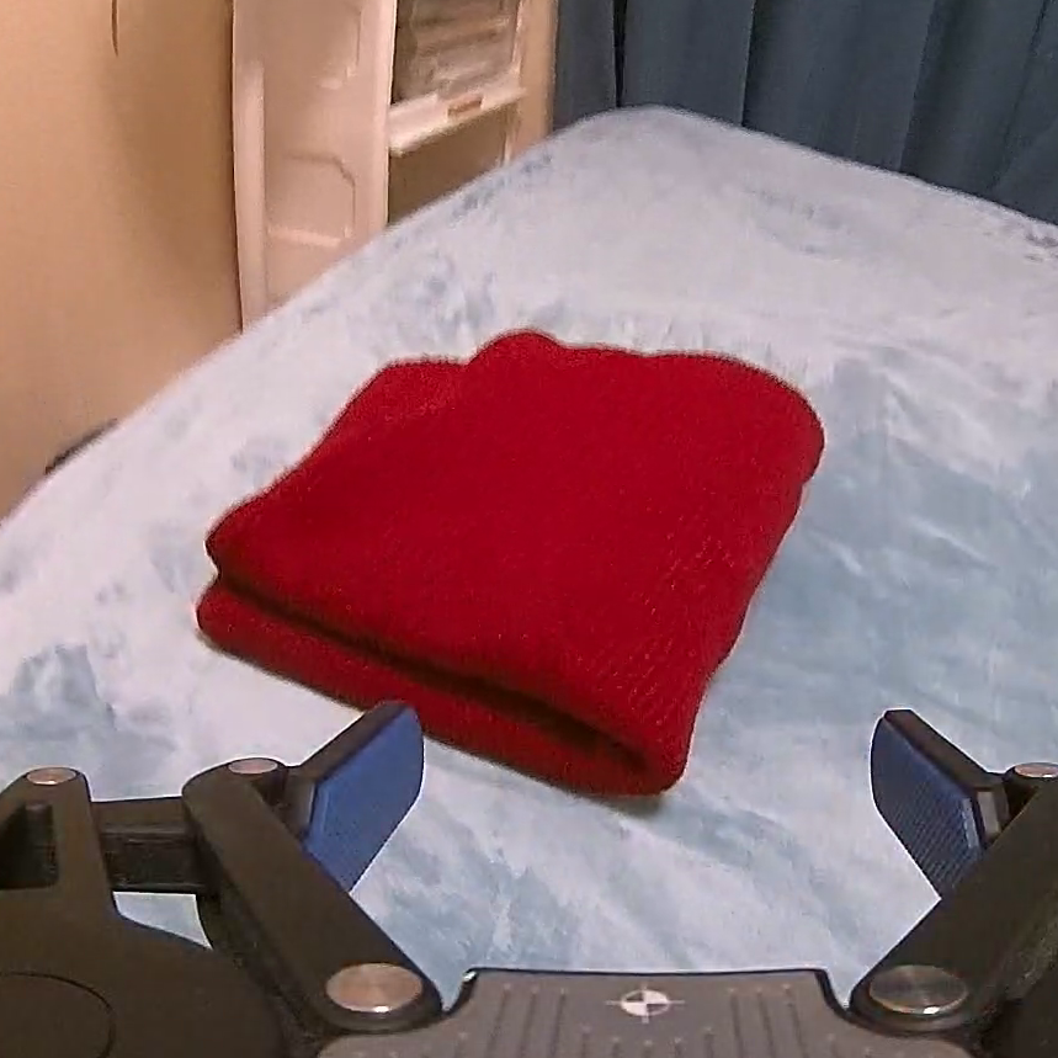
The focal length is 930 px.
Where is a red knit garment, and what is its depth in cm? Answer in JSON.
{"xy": [530, 542], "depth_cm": 44.3}
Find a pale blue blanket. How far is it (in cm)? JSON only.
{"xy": [1029, 548], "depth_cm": 62.2}
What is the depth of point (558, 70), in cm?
145.6
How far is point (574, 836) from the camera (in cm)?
38.3
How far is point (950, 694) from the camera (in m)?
0.495
